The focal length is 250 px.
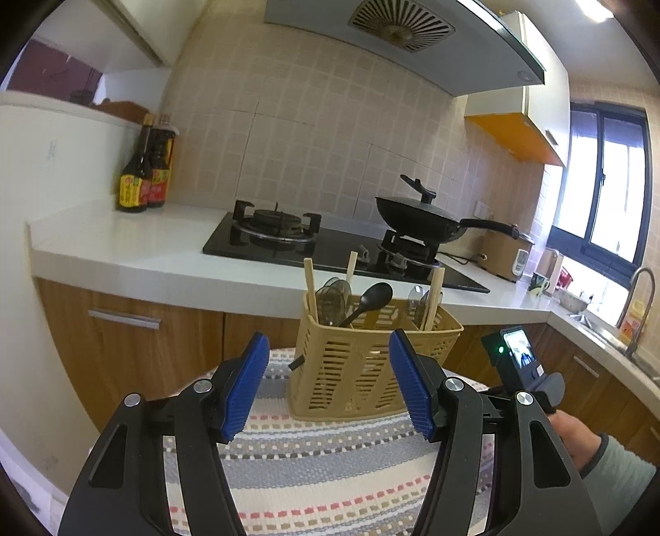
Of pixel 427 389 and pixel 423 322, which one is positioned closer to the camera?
pixel 427 389

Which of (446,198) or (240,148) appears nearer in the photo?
(240,148)

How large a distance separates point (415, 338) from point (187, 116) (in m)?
0.936

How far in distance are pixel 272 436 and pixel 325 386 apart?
88mm

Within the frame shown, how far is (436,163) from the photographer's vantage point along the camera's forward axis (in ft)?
3.222

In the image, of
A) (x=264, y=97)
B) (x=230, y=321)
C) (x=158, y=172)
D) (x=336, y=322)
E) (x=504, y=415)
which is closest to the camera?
(x=504, y=415)

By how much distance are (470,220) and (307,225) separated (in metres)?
0.436

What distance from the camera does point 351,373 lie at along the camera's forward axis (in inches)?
9.80

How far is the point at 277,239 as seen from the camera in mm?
549

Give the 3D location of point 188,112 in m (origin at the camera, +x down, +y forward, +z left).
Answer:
(-0.556, 0.648, 0.490)

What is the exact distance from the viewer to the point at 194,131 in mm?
685

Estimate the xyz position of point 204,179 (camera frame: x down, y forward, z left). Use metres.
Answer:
(-0.324, 0.764, 0.434)

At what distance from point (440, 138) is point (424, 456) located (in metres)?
1.150

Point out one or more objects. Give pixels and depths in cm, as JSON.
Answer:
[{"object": "beige slotted utensil basket", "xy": [371, 354], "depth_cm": 24.1}, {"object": "gas hob", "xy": [288, 235], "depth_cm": 58.5}, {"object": "black wok", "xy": [420, 215], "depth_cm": 63.5}, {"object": "black spoon", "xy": [366, 300], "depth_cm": 28.1}, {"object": "striped cloth", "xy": [330, 466], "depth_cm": 21.6}, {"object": "white counter", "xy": [123, 251], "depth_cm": 30.2}]

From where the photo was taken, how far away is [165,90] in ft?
1.857

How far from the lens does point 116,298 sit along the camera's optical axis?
0.933 feet

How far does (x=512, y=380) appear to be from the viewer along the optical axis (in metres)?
0.199

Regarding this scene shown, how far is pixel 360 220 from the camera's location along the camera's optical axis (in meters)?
0.991
